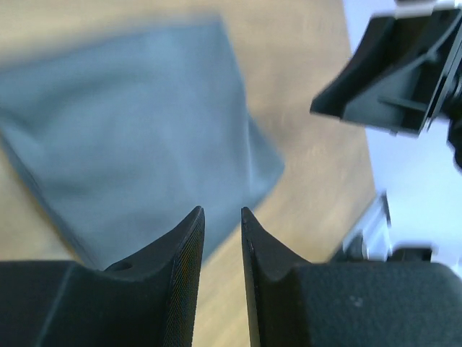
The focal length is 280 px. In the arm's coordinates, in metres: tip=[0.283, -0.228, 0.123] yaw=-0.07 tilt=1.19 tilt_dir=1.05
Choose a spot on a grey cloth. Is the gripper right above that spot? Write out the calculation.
Grey cloth: pixel (128, 130)
Spot straight below the gripper: (121, 212)
Offset right in the image ≈ 0.003 m
Offset up in the image ≈ 0.067 m
Image right, in the arm's axes = (cos(yaw), sin(yaw)) = (cos(-0.07), sin(-0.07)) = (0.998, -0.070)
Image up, in the arm's axes = (-sin(yaw), cos(yaw)) = (0.070, 0.998)
Move = offset right × image right + offset up × image up = 0.003 × (0.998, -0.070) + 0.067 × (0.070, 0.998) = (0.008, 0.067) m
Target = tip + move = (0.283, -0.228) + (0.008, 0.067) = (0.291, -0.161) m
Length of the move = √(0.008² + 0.067²) = 0.067 m
Lined up (within 0.02 m)? 0.067 ≥ 0.02, so no
